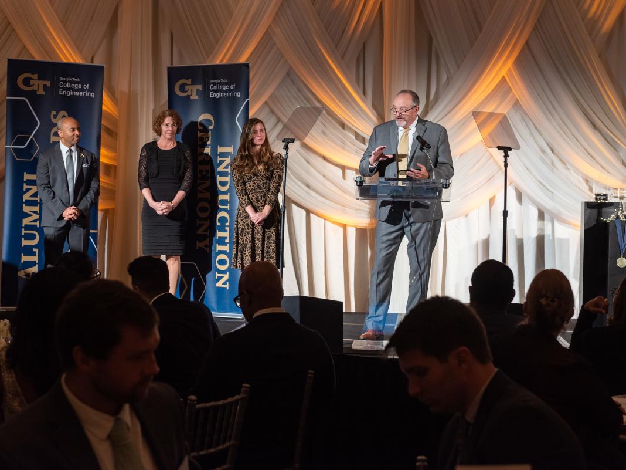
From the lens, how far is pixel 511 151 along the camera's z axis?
314 inches

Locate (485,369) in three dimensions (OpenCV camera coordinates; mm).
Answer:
(363, 282, 1693)

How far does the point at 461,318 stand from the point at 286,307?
12.4 ft

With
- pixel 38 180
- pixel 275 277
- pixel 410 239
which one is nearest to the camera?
pixel 275 277

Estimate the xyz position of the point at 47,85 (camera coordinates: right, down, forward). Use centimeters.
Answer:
(-245, -137, 747)

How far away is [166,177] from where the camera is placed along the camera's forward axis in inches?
281

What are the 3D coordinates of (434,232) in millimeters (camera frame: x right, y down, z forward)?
(867, -21, 5778)

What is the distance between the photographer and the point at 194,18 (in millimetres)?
8393

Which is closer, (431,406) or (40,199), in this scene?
(431,406)

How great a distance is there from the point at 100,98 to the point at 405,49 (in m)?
2.99

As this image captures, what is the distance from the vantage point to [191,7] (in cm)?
839

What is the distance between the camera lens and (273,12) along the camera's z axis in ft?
26.7

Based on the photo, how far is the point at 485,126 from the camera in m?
7.76

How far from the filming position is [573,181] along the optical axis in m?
7.95

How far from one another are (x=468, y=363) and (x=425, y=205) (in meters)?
3.95

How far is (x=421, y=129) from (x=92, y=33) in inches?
167

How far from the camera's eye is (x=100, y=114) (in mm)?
7508

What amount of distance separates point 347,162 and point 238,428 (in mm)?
5665

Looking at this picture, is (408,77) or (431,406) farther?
(408,77)

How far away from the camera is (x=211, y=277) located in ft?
24.7

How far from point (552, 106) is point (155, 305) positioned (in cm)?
556

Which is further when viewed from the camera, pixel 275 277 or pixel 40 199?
pixel 40 199

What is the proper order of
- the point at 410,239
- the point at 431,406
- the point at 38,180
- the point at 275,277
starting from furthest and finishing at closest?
the point at 38,180
the point at 410,239
the point at 275,277
the point at 431,406
